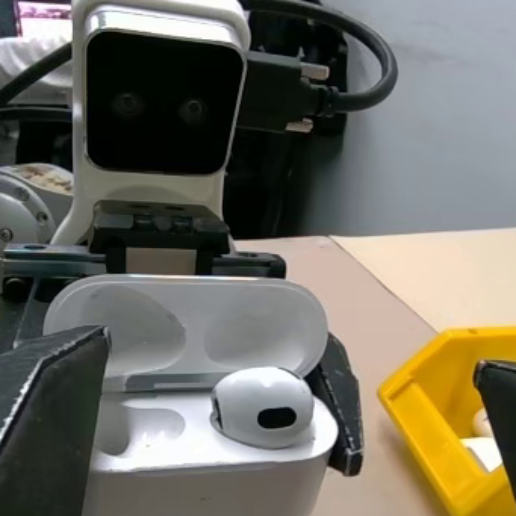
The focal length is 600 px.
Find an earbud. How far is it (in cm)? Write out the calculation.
Location: (262, 404)
Edge pixels: (214, 408), (312, 408)
Apparent size = 312 − 214 = 98 px
Physical size ≈ 1.8 cm
Distance from the camera = focal length × physical size / apparent size = 600 × 1.8 / 98 = 11.0 cm
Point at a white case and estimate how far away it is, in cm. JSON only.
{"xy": [174, 488], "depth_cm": 10.6}
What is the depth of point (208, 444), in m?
0.11
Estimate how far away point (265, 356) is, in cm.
14.4
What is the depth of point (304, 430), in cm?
11.5
